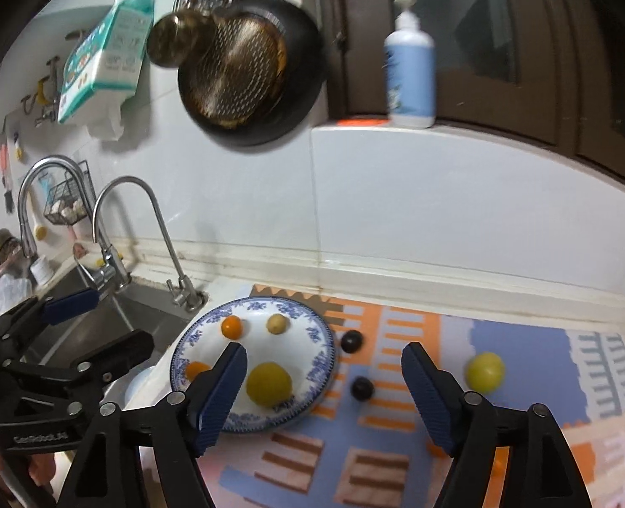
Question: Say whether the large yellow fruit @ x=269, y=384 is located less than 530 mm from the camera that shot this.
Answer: yes

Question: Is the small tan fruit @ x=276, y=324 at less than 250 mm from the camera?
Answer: no

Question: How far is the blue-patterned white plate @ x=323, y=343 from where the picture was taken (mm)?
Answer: 307 mm

